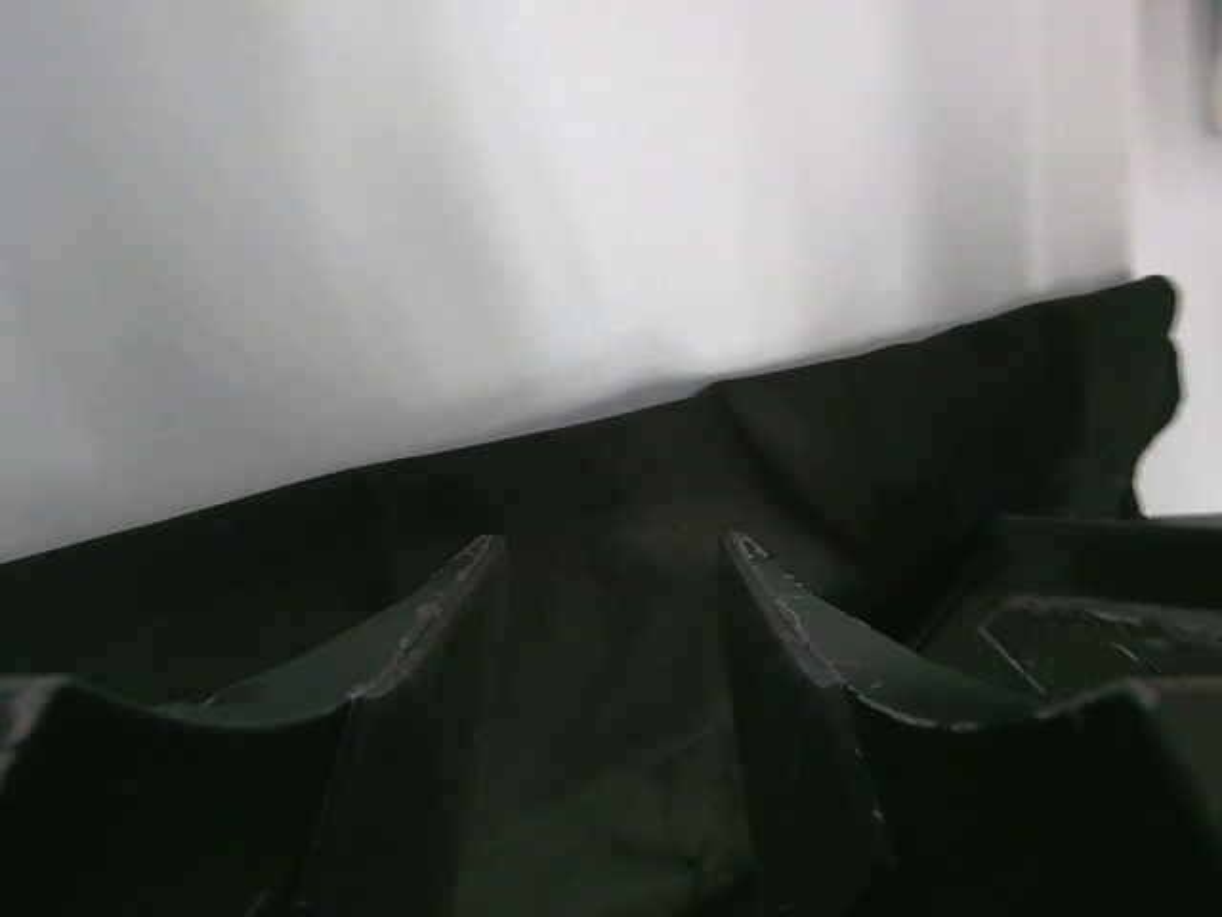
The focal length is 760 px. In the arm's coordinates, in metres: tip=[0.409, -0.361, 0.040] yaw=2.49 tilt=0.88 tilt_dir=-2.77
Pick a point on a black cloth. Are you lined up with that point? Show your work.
Black cloth: pixel (860, 467)
Spot straight below the gripper: (548, 527)
Gap right in the image ~ 0.098 m
Gap up in the image ~ 0.004 m
Image right, in the arm's axes = (cos(yaw), sin(yaw)) = (cos(2.49), sin(2.49)) = (-0.795, 0.606)
Image up, in the arm's axes = (-sin(yaw), cos(yaw)) = (-0.606, -0.795)
Move = gap right * image right + gap up * image up = 0.098 * (-0.795, 0.606) + 0.004 * (-0.606, -0.795) = (-0.080, 0.056) m
Goal = tip + move = (0.409, -0.361) + (-0.080, 0.056) = (0.329, -0.305) m
Length of the move = sqrt((-0.080)**2 + 0.056**2) = 0.098 m
Lined up (within 0.02 m)? 0.098 >= 0.02, so no
